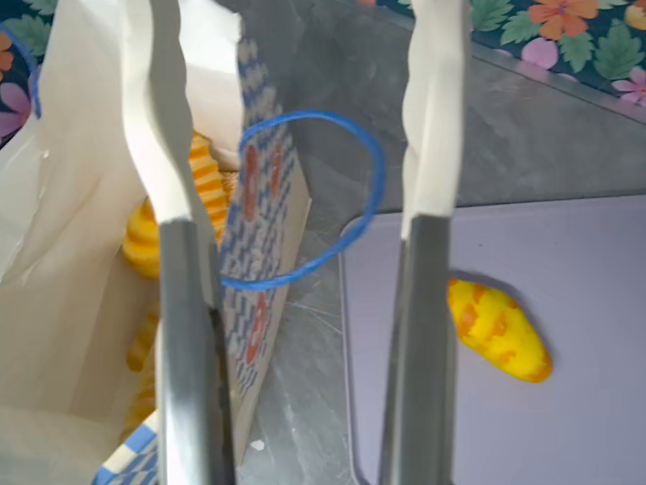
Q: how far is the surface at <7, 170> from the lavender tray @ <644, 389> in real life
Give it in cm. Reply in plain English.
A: The distance of the lavender tray @ <644, 389> from the surface at <7, 170> is about 56 centimeters.
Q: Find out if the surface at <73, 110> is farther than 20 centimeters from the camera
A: Yes
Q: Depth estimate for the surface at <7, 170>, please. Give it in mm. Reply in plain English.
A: From the lens, the surface at <7, 170> is about 290 millimeters away.
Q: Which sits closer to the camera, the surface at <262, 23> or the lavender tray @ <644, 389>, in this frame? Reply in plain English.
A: Looking at the surface at <262, 23> and the lavender tray @ <644, 389>, what sits nearer the lens is the lavender tray @ <644, 389>.
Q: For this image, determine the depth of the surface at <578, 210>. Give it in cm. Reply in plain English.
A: In this image, the depth of the surface at <578, 210> is roughly 52 centimeters.
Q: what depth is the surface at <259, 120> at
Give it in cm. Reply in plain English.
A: In this image, the depth of the surface at <259, 120> is roughly 29 centimeters.
